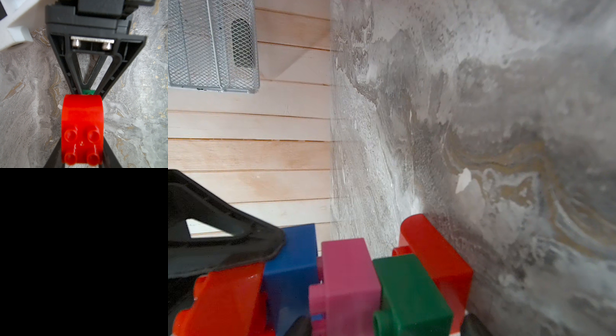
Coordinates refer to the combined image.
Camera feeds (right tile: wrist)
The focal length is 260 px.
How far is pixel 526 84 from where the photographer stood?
7.7 centimetres

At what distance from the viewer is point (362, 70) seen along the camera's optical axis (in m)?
0.266

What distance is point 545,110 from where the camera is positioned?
7.1cm

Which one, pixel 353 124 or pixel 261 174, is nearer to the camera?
pixel 353 124

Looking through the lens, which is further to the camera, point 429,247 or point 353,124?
point 353,124

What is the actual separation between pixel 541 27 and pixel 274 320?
0.421ft

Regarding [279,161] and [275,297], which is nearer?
[275,297]

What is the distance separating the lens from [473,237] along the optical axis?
3.98 inches

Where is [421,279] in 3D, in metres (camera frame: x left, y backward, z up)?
(-0.010, -0.088, -0.036)

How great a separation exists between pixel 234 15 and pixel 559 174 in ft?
1.683

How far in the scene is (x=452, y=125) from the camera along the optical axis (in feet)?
0.376

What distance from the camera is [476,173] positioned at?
0.099 metres

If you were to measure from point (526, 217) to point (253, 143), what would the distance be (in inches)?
22.94

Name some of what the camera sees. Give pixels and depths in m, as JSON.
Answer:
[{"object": "red top brick", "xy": [223, 327], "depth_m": 0.077}]

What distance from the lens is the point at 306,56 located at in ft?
1.753

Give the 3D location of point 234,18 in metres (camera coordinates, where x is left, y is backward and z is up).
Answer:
(0.251, -0.422, 0.221)

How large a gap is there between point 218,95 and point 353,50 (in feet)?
1.185

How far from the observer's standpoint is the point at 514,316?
0.082 m
